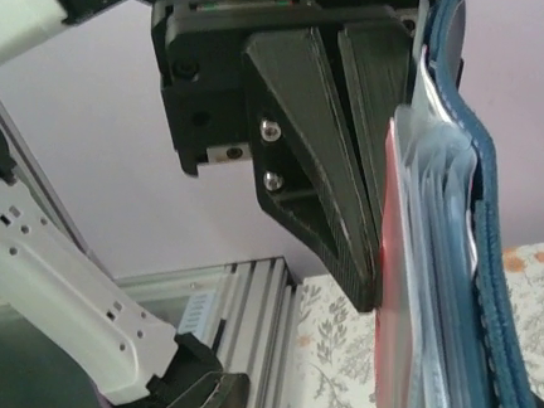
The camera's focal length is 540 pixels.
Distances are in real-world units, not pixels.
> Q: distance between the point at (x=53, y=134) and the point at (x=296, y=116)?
I get 66.6 cm.
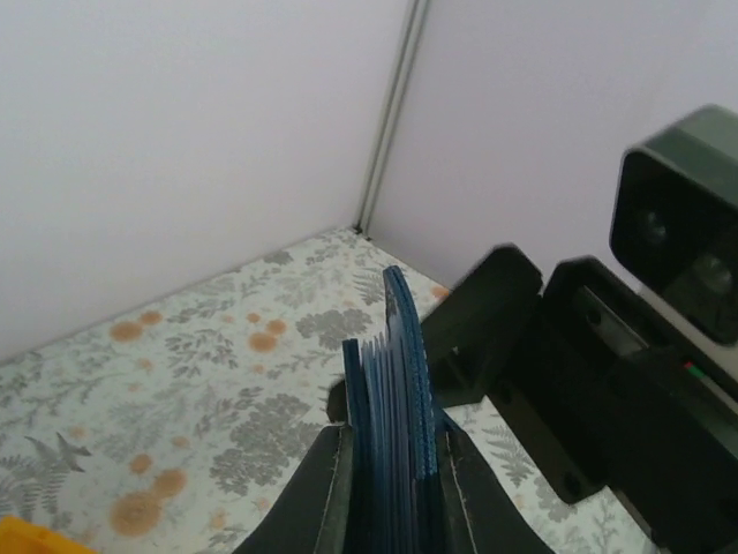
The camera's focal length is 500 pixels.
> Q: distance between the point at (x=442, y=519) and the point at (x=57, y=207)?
I get 62.0 cm.
